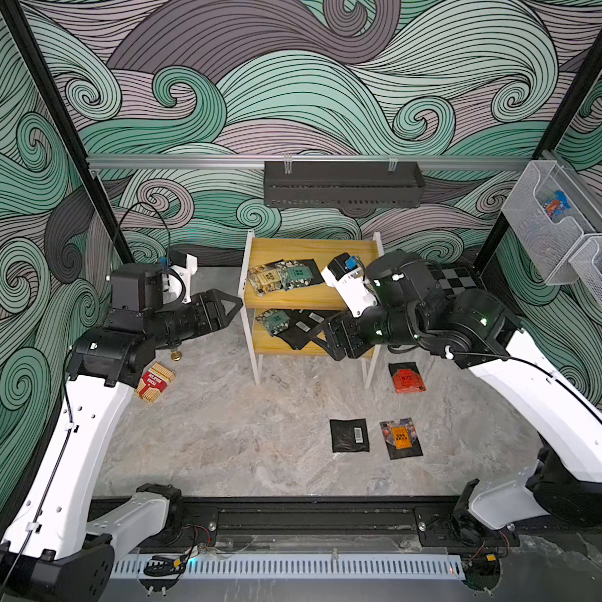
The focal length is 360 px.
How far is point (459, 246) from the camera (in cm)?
122.9
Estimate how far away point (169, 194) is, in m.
1.073
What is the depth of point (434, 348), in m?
0.419
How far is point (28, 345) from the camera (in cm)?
78.7
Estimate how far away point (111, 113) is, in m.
0.896
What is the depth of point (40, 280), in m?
0.827
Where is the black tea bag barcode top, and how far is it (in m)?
(348, 435), 0.869 m
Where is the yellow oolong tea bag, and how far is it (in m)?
(265, 278), 0.743 m
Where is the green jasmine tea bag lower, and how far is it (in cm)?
(275, 320), 88.7 cm
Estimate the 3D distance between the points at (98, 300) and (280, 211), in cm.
60.7
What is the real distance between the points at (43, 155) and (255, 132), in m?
0.500
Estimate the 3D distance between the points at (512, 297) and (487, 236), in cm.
21.3
